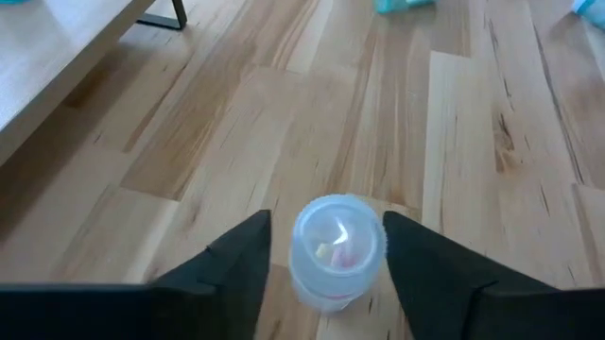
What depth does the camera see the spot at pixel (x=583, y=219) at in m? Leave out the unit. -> 0.171
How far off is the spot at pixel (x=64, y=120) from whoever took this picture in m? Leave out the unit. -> 0.194
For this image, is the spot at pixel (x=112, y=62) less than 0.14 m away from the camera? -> Nope
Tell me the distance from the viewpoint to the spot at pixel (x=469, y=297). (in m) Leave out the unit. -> 0.061
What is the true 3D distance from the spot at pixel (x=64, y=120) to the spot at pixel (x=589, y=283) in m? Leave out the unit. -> 0.313
